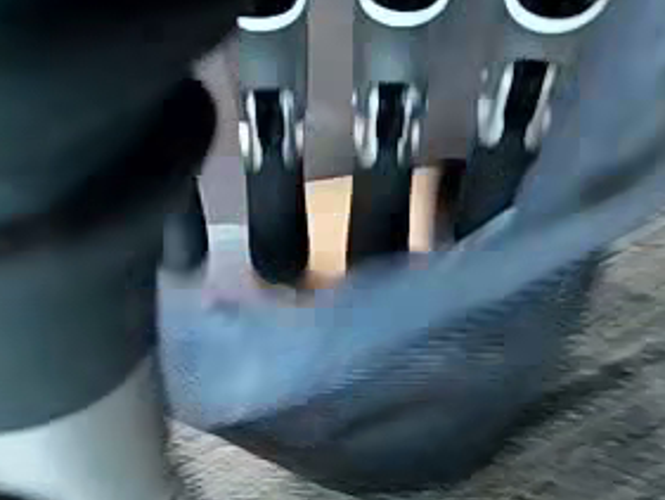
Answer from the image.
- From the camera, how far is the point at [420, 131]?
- About 14 centimeters from the camera.
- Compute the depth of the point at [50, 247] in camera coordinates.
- About 11 centimeters from the camera.
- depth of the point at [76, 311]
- It's 11 centimeters away.
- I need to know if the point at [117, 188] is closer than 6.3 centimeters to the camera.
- no
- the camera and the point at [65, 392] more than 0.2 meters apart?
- no
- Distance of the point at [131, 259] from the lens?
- Roughly 11 centimeters.
